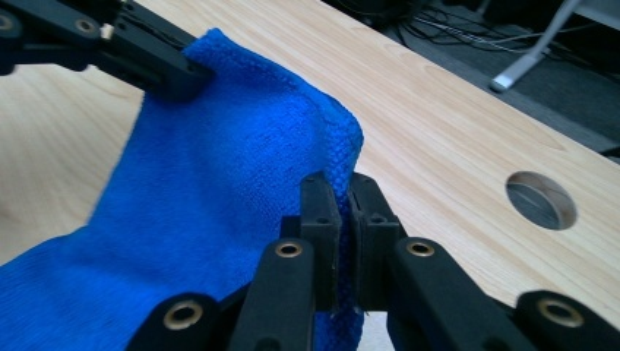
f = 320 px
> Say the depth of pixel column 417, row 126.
about 26.1 cm
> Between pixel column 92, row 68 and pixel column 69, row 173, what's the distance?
about 11.2 cm
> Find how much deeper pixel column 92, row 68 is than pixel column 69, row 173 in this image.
about 6.2 cm
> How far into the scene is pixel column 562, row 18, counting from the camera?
about 140.5 cm
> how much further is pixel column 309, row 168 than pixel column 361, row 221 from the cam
about 3.4 cm
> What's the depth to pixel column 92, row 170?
about 20.6 cm
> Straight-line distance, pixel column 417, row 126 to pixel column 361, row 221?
about 20.3 cm
